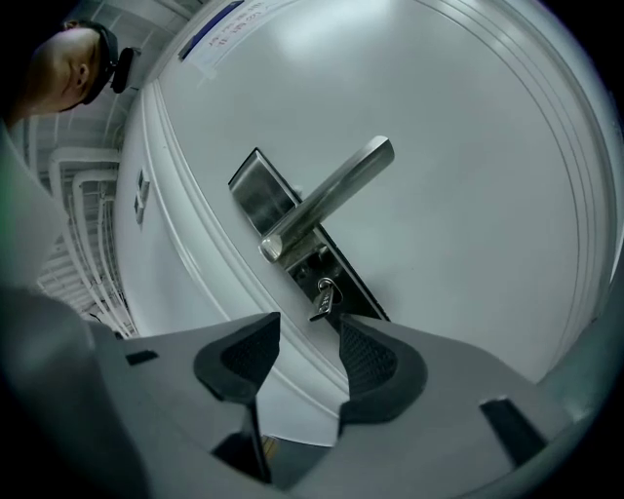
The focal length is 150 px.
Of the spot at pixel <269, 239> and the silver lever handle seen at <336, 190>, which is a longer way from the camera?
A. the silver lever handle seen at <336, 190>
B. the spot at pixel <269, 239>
B
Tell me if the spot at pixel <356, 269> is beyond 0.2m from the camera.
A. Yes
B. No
B
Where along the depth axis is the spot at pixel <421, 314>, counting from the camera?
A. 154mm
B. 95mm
A
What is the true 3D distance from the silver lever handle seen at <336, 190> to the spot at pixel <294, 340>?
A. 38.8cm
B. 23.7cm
B
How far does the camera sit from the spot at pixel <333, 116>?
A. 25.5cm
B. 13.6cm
B
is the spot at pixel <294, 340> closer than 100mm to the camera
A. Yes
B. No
B
